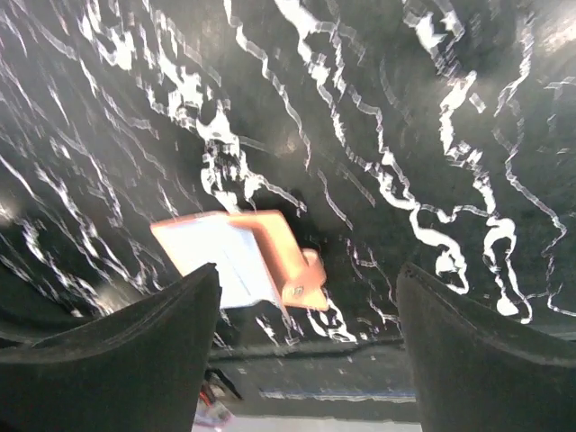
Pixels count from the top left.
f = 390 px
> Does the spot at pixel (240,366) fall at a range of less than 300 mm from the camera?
nope
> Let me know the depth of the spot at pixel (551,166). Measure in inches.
8.7 in
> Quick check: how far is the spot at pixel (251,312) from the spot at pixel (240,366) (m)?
0.125 m
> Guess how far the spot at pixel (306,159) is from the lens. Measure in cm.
28.0 cm
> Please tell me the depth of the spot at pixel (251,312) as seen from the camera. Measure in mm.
421 mm
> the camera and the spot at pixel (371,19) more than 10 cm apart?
yep
